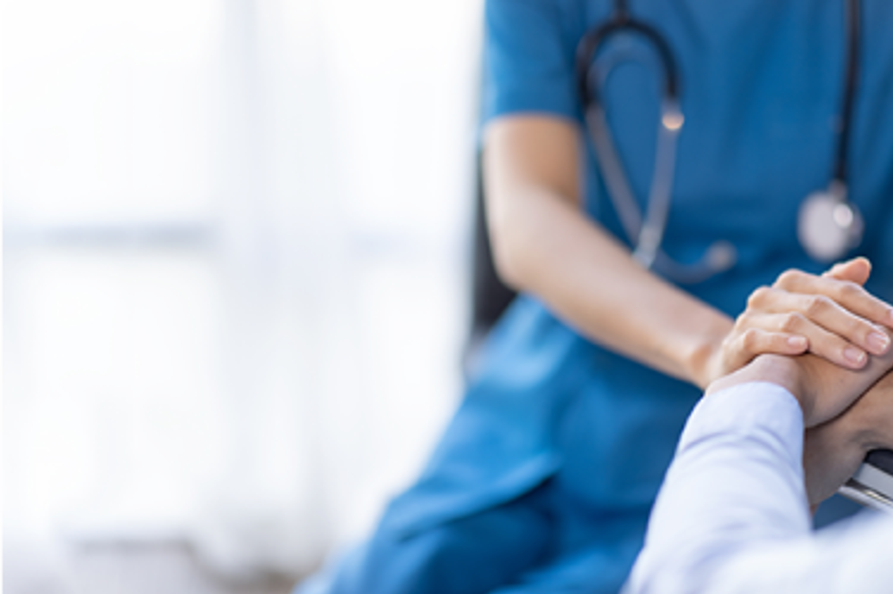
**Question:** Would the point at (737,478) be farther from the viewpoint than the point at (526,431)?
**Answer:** no

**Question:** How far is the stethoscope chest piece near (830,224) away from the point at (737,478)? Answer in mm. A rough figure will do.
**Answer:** About 353 millimetres apart.

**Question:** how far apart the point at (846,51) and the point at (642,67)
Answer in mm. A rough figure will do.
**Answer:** Approximately 141 millimetres.

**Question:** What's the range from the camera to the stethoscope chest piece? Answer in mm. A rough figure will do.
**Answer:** Depth: 891 millimetres.

